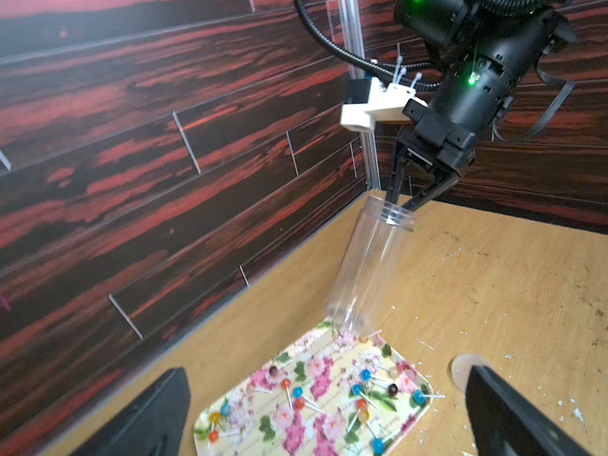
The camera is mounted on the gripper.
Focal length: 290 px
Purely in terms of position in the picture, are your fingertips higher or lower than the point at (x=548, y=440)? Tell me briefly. The fingertips are higher in the picture.
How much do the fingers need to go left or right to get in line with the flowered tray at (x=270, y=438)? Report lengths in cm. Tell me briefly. For the flowered tray: 7.1 cm left.
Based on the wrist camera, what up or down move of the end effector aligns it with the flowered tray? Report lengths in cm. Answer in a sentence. The flowered tray is 33.8 cm down.
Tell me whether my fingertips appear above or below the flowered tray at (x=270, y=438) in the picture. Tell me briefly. In the picture, the fingertips are above the flowered tray at (x=270, y=438).
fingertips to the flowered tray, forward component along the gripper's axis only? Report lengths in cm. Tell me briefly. 16.2 cm from the fingertips.
